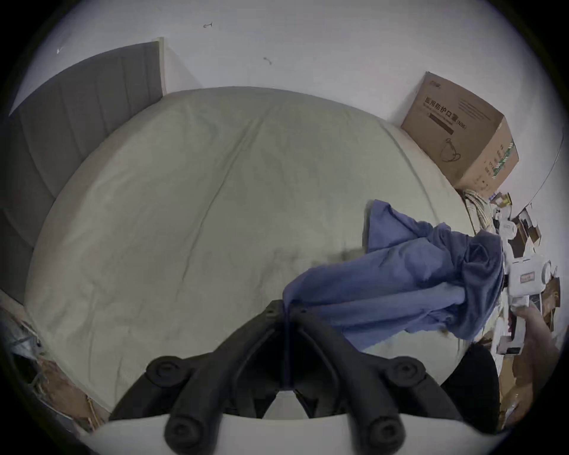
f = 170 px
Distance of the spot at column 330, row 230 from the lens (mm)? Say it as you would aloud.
Two hundred twenty-six millimetres.

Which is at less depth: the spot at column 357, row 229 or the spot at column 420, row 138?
The spot at column 357, row 229.

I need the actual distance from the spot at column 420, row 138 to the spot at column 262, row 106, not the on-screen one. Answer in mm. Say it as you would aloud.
Nine hundred twenty millimetres.

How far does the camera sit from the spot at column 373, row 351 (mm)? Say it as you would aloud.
One hundred forty millimetres.

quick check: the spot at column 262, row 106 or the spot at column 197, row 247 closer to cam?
The spot at column 197, row 247.

